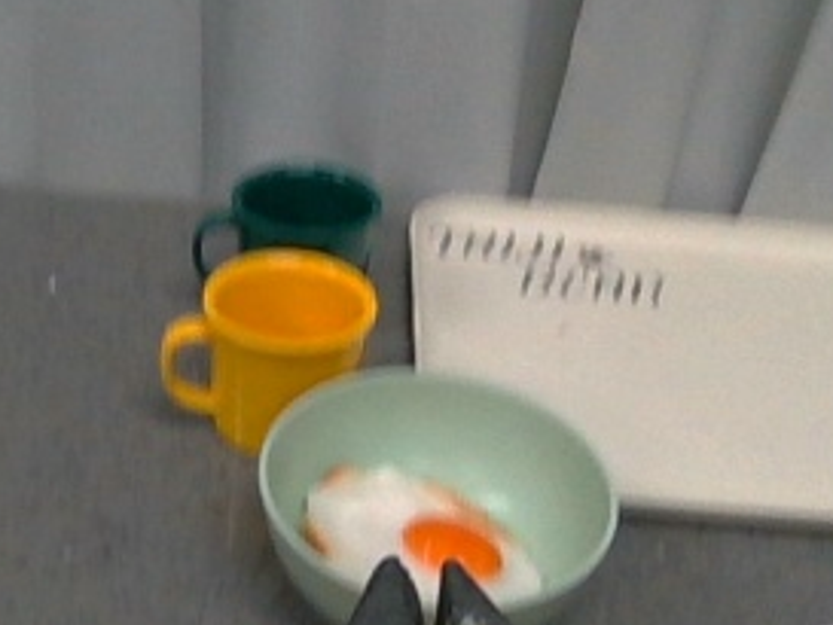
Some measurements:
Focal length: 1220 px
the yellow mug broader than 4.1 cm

yes

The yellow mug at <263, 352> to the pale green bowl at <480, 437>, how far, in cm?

9.8 cm

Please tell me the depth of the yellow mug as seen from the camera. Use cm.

51.9 cm

